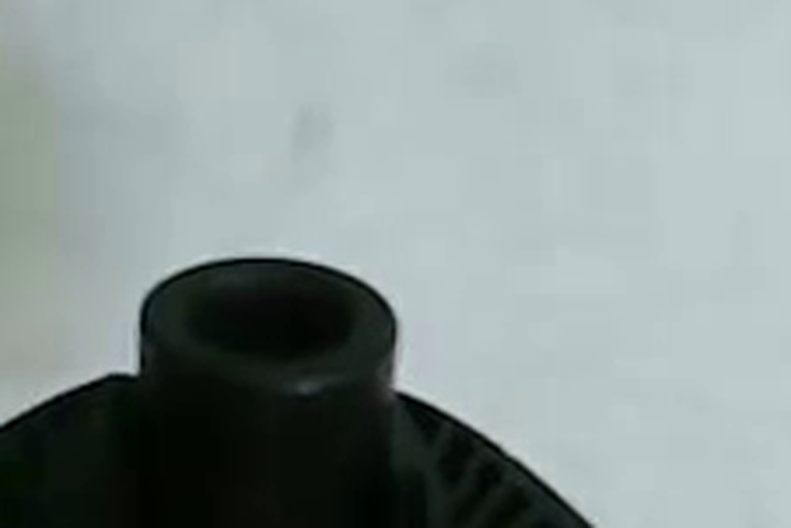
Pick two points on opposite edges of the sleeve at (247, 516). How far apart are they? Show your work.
True span: about 2.1 cm
Edge pixels: (132, 514), (395, 520)
Apparent span = sqrt((395 - 132)^2 + (520 - 514)^2) = 263 px
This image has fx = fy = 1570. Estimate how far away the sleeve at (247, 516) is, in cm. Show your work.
Depth = focal length * true span / apparent span = 1570 * 2.1 / 263 = 12.5 cm
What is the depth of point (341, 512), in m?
0.121
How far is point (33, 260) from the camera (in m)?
0.178
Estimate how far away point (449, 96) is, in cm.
18.2
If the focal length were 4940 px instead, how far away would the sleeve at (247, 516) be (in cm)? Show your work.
Depth = focal length * true span / apparent span = 4940 * 2.1 / 263 = 39.4 cm
